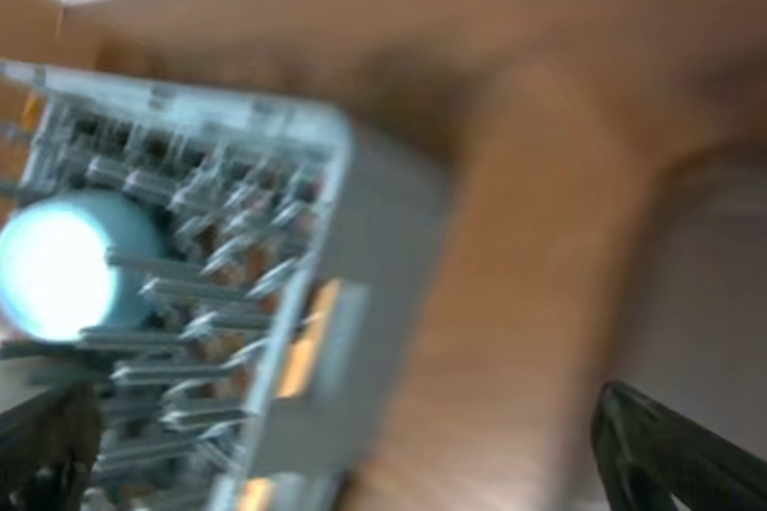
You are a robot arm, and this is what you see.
- To put the light blue bowl at (x=62, y=294) where the dish rack at (x=294, y=204) is, should it go right or left in the photo?
- right
- Down or up: in the picture, where is the light blue bowl at (x=62, y=294) compared with the dish rack at (x=294, y=204)?
- down
